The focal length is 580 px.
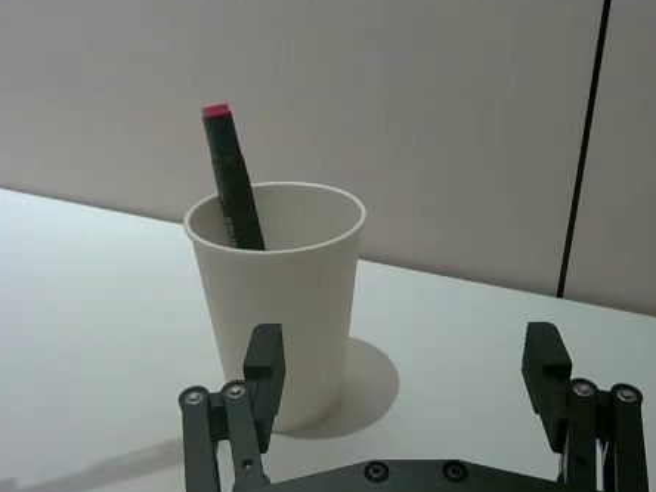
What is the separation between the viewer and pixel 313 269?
0.26 metres

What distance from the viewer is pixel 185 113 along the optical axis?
0.50 metres

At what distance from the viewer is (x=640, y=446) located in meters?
0.13

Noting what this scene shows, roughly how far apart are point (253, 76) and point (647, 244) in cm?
31.9

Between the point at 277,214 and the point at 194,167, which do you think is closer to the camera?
the point at 277,214

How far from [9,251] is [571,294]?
0.46 metres

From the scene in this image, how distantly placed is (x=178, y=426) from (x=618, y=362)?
265mm

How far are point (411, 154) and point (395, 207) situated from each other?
0.155 feet

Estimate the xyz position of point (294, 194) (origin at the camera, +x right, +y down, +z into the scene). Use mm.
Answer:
(-18, -29, 322)

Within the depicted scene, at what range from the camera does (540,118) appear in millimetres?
381

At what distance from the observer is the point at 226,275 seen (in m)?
0.26

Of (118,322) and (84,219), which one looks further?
(84,219)

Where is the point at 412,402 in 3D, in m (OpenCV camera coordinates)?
(0.048, 0.088, 0.329)

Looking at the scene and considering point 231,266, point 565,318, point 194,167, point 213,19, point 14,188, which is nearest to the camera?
point 231,266

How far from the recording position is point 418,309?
0.42m

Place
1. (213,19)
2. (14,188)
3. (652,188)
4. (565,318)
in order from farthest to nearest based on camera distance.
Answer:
(14,188) > (213,19) > (565,318) > (652,188)

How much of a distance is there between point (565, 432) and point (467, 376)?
21.0 centimetres

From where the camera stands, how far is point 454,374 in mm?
351

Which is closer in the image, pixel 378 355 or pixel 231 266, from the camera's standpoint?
pixel 231 266

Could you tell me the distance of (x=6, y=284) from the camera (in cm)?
45.8

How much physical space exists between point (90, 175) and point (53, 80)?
0.307ft

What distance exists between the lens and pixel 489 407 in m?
0.32

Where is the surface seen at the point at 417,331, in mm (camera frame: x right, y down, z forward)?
(61, 58, 393)
